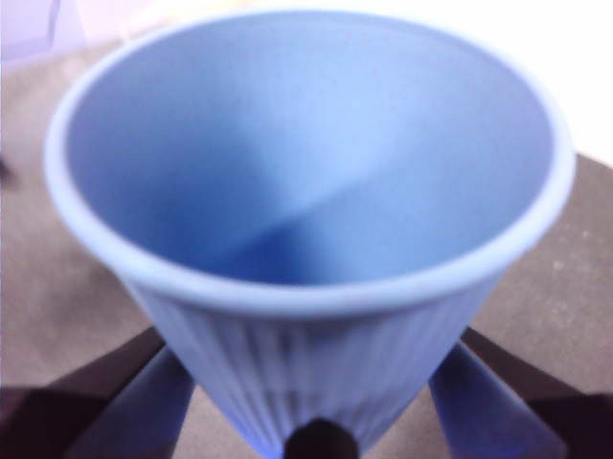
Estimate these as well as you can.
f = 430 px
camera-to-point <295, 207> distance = 12.1 cm
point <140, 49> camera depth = 8.4 cm
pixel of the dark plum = can't see any dark plum
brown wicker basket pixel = not in the image
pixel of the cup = <306, 220>
